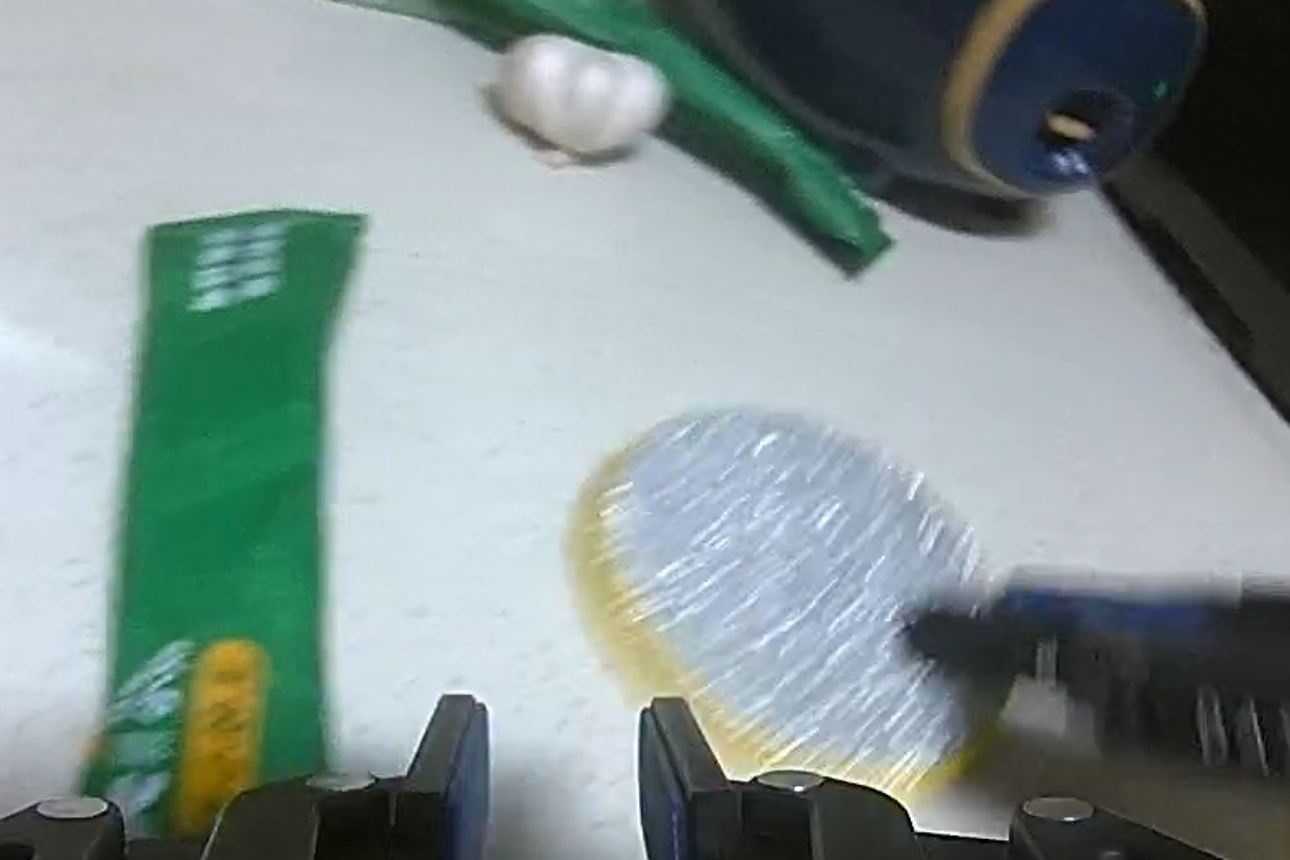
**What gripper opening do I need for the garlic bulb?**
Something like 3.9 cm.

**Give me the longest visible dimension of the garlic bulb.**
I make the garlic bulb about 5.6 cm.

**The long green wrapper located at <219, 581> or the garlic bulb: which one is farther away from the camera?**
It's the garlic bulb.

